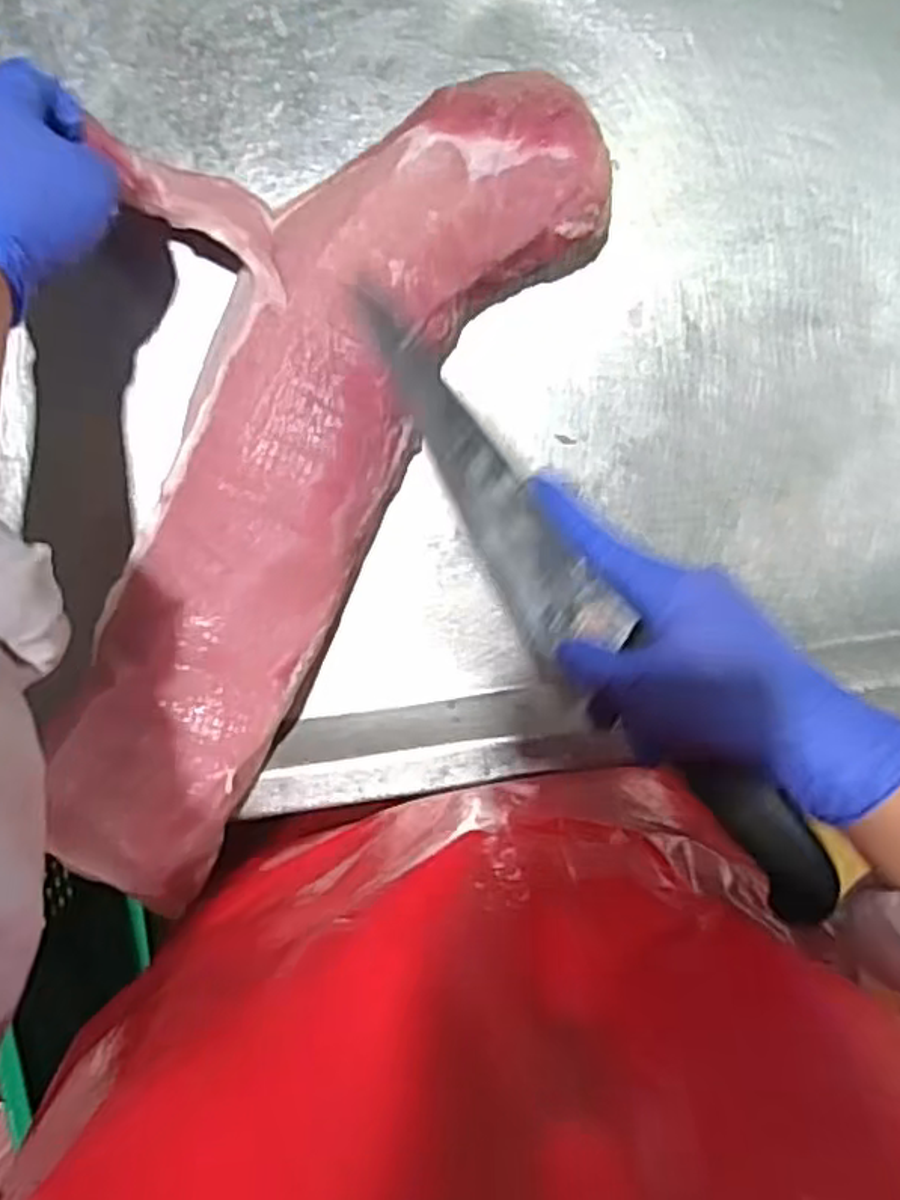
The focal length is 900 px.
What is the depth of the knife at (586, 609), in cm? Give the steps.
Edges: (356, 298), (836, 903)
Real span parallel to the image plane ≈ 35.5 cm
Apparent span = √((836 − 356)² + (903 − 298)²) = 772 px
Distance = focal length × real span ÷ apparent span = 900 × 35.5 ÷ 772 = 41.4 cm
